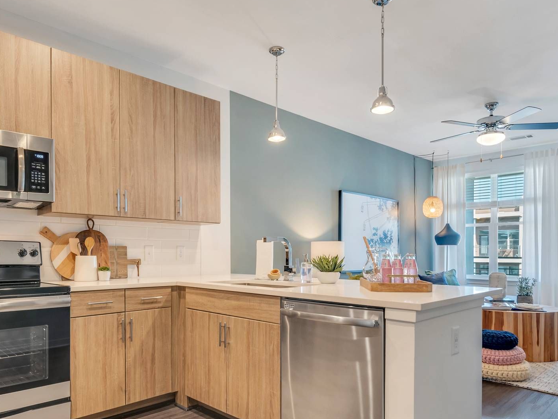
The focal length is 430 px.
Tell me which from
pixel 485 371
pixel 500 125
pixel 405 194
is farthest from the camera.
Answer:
pixel 405 194

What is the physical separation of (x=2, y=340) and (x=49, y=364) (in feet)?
0.96

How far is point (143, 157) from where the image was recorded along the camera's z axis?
3.22m

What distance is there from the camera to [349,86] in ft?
13.8

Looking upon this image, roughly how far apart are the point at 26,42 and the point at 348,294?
2446mm

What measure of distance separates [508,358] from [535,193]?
360 centimetres

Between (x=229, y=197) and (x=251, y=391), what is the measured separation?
6.95 ft

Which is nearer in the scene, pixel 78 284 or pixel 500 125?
pixel 78 284

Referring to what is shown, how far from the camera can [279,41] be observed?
3337mm

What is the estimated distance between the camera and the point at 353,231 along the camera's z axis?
18.7 feet

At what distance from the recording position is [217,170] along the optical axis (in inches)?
147

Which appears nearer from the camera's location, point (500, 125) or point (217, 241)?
point (217, 241)

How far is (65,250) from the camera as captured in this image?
9.82ft

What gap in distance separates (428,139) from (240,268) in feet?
11.5

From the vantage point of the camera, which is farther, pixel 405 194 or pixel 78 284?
pixel 405 194

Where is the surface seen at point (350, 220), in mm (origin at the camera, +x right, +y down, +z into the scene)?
(922, 153, 5656)

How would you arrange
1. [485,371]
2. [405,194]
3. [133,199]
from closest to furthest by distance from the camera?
1. [133,199]
2. [485,371]
3. [405,194]

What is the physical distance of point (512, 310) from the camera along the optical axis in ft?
15.1

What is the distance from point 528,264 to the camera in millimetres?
6448

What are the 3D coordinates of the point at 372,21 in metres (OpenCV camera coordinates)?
(0.62, -1.24, 3.05)

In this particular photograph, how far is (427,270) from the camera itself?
731 centimetres

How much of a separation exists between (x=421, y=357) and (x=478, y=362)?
2.23 ft

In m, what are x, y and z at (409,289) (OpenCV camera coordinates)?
(0.64, 0.40, 2.14)
